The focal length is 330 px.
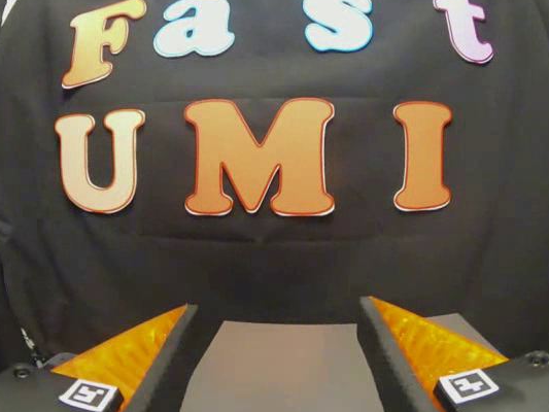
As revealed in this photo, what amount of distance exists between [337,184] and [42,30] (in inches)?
46.82

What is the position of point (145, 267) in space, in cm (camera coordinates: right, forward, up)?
(-36.2, 87.9, -20.8)

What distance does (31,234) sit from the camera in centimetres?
88.7

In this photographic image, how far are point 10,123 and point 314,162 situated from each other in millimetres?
1024

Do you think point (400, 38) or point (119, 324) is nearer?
point (400, 38)

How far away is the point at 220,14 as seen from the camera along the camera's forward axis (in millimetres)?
809

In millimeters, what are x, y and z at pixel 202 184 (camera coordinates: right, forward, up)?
(-185, 838, 60)

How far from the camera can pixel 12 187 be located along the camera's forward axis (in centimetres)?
85.3

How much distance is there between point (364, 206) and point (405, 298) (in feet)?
1.09

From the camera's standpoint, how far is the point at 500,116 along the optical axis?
2.542ft

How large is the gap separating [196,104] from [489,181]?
0.85 m

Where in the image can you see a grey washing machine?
[284, 391]

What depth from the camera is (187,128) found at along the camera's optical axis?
82.6cm

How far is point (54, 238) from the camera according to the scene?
2.929ft

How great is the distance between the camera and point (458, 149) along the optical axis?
2.606 ft

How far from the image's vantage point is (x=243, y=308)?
2.878 feet
